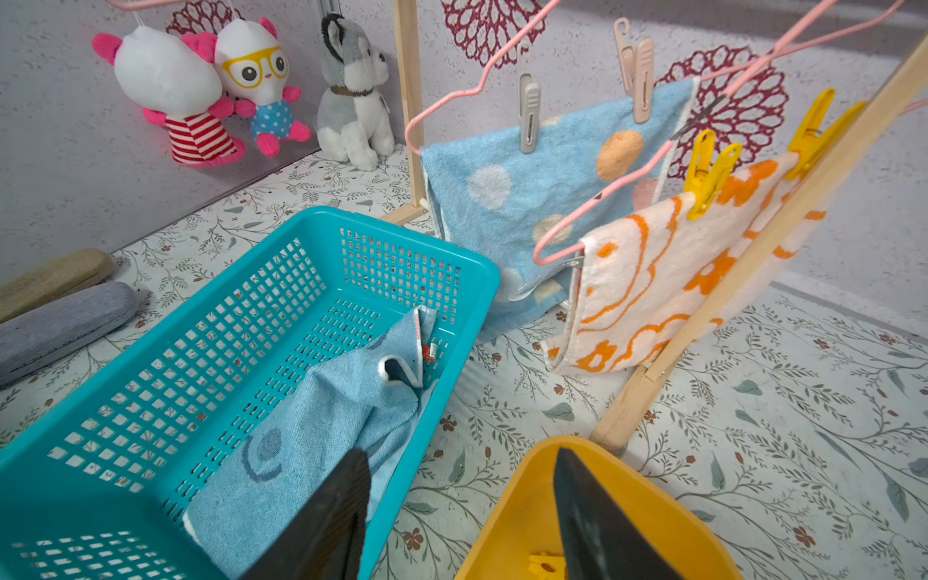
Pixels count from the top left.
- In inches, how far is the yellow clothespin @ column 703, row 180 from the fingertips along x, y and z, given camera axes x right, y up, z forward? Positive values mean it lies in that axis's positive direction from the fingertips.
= (6.4, 4.5, 4.8)
